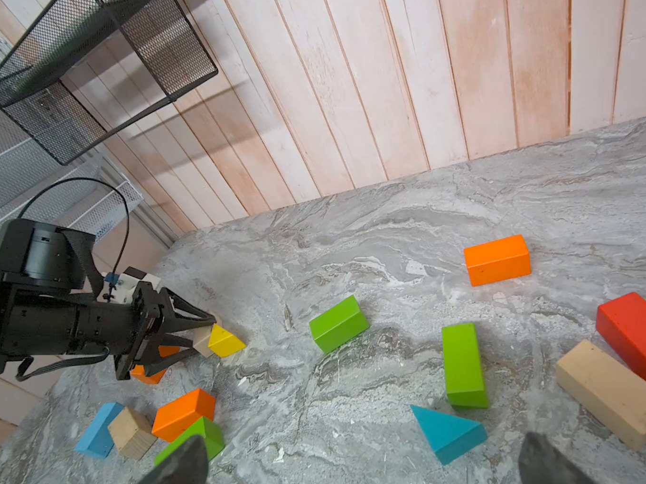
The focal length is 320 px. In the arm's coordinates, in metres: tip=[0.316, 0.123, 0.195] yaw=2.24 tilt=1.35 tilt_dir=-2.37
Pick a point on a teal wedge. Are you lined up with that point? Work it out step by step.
Teal wedge: at (449, 433)
Where the gripper would land if lowered straight down: below the picture
Offset right in the picture ≈ -0.001 m
Offset up in the picture ≈ 0.067 m
Picture right, in the arm's axes = (cos(yaw), sin(yaw)) = (cos(2.24), sin(2.24)) = (-0.620, 0.784)
Picture up, in the arm's axes = (-sin(yaw), cos(yaw)) = (-0.784, -0.620)
Move = offset right · picture right + offset up · picture up = -0.001 · (-0.620, 0.784) + 0.067 · (-0.784, -0.620) = (-0.052, -0.042) m
New position = tip + move = (0.316, 0.123) + (-0.052, -0.042) = (0.264, 0.081) m
Length of the move = √((-0.052)² + (-0.042)²) = 0.067 m
Lined up (within 0.02 m)? 0.067 ≥ 0.02, so no
